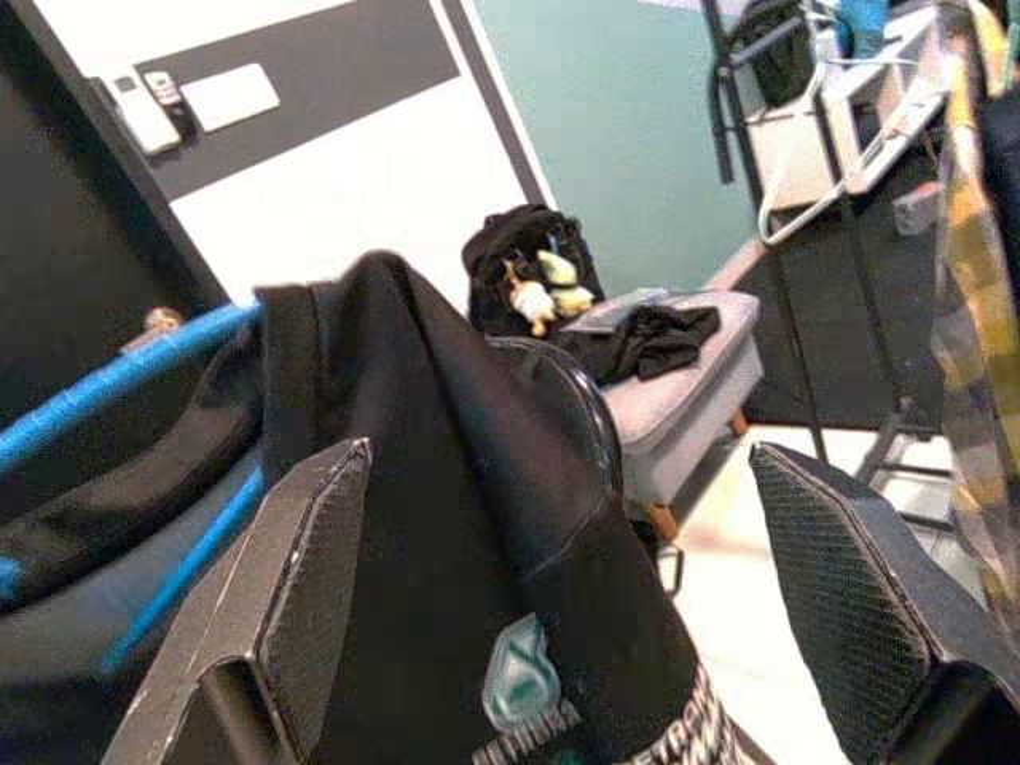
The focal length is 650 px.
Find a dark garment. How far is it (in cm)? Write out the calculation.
Location: (660, 338)
Edges: (631, 311), (652, 377)
Size in pixels = sqrt((652 - 631)^2 + (377 - 311)^2) = 69 px
Actual size ≈ 12.3 cm
Depth = focal length * actual size / size in pixels = 650 * 12.3 / 69 = 115.9 cm
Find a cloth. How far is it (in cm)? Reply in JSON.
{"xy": [976, 333], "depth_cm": 51.4}
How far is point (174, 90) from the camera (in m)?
1.081
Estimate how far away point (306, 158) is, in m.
1.214
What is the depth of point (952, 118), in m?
0.514
